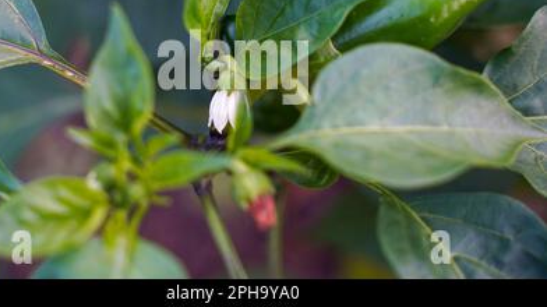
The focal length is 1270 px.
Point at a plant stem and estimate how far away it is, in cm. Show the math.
Pixel: (276, 239)
Opposite edges: (274, 278), (281, 187)
Size in pixels = √((281 − 274)² + (278 − 187)²) = 91 px
Real size ≈ 4.3 cm
Distance = focal length × real size / size in pixels = 1270 × 4.3 / 91 = 60.0 cm
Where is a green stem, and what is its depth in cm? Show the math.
Pixel: (83, 83)
Opposite edges: (35, 57), (190, 140)
Size in pixels = √((190 − 35)² + (140 − 57)²) = 176 px
Real size ≈ 6.1 cm
Distance = focal length × real size / size in pixels = 1270 × 6.1 / 176 = 44.0 cm
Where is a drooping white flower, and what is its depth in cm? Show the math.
Pixel: (225, 109)
Opposite edges: (215, 129), (233, 91)
Size in pixels = √((233 − 215)² + (129 − 91)²) = 42 px
Real size ≈ 1.4 cm
Distance = focal length × real size / size in pixels = 1270 × 1.4 / 42 = 42.3 cm
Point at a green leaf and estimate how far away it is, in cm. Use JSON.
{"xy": [39, 216], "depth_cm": 36.5}
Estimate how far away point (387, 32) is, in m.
0.43
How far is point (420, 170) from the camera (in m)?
0.36
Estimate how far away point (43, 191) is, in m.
0.37
